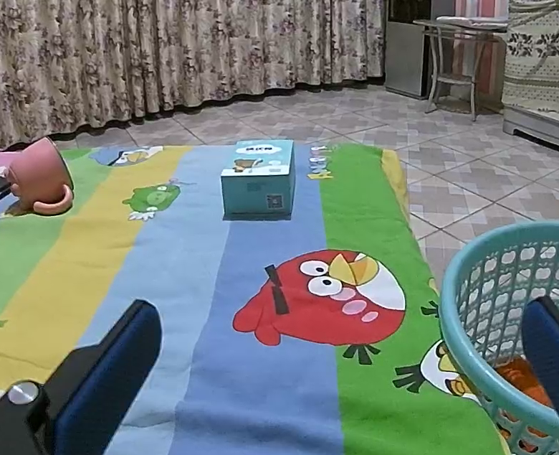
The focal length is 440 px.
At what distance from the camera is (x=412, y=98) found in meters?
2.747

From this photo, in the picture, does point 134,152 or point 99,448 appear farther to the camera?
point 134,152

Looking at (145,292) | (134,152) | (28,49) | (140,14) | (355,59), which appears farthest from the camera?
(355,59)

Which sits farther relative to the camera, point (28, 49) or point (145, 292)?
point (28, 49)

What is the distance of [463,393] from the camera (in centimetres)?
24.3

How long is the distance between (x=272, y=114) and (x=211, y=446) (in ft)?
7.909

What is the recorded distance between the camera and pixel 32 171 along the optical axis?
18.48 inches

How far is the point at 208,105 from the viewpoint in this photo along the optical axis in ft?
8.927

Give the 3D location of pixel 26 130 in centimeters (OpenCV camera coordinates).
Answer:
(-144.3, -48.9, 215.6)

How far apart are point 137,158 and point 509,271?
49.7 centimetres

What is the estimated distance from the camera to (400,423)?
0.228 metres

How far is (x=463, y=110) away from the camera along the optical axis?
245.3cm

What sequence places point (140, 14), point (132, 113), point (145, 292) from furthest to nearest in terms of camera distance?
point (132, 113) > point (140, 14) > point (145, 292)

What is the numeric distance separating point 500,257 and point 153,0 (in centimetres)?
240.6

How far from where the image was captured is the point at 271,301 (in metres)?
0.340

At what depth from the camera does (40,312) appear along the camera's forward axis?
0.330 m

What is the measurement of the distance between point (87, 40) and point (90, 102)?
1.156 feet

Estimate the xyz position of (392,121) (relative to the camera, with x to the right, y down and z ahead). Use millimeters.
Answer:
(612, -573, 2303)

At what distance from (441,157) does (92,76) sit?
1.890 m

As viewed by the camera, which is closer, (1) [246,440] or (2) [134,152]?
(1) [246,440]

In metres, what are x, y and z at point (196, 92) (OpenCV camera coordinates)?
(-0.521, -0.810, 2.584)

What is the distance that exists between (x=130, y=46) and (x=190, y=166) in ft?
6.646

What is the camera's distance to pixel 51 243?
42.2 cm
